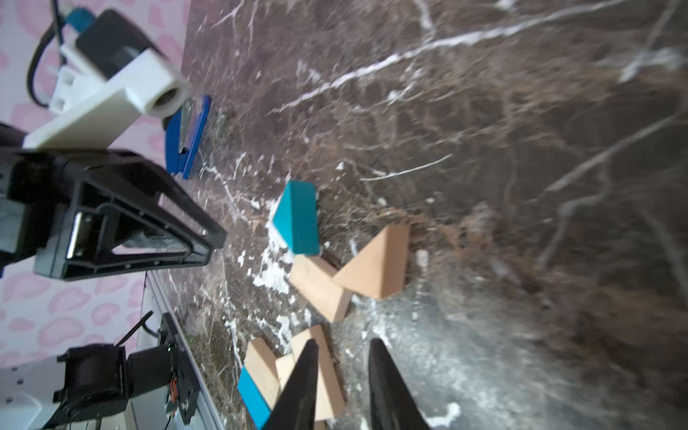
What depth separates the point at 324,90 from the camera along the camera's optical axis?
217 millimetres

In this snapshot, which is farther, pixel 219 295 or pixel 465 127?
pixel 219 295

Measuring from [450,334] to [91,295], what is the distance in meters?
0.812

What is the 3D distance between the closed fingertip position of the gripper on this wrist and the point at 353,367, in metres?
0.102

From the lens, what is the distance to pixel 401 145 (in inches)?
6.44

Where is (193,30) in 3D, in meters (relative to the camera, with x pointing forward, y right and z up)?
(0.486, -0.299, 0.350)

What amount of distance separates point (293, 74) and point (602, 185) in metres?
0.253

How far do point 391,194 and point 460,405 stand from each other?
4.75 inches

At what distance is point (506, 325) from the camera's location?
121 mm

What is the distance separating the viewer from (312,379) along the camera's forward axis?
0.244 ft

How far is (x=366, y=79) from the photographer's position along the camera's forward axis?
7.36 inches

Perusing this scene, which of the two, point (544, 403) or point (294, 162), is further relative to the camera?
point (294, 162)

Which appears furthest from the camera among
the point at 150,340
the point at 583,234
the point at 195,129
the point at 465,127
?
the point at 150,340

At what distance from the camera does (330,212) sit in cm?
20.5

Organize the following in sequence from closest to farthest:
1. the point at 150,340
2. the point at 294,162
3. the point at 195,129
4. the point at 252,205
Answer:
the point at 294,162 < the point at 252,205 < the point at 195,129 < the point at 150,340

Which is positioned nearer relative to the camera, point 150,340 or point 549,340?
point 549,340

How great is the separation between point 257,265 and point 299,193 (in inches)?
4.75

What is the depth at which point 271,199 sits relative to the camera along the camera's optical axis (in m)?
0.265

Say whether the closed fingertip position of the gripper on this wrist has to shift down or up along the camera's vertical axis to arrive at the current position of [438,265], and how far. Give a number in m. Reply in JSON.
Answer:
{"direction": "up", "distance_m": 0.023}

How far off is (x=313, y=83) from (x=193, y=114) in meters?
0.315

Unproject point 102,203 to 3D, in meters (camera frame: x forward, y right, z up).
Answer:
(0.141, -0.140, 0.007)

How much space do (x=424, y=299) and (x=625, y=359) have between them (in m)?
0.081

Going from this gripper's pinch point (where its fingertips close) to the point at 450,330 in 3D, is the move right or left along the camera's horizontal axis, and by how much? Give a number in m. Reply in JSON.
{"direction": "right", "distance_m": 0.061}

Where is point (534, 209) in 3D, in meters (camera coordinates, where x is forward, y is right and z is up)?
(0.115, 0.093, 0.003)

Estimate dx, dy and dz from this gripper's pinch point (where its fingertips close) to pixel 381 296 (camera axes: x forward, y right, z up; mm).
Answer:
(41, 22, 8)

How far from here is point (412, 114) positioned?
15.9cm

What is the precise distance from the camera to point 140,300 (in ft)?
2.162
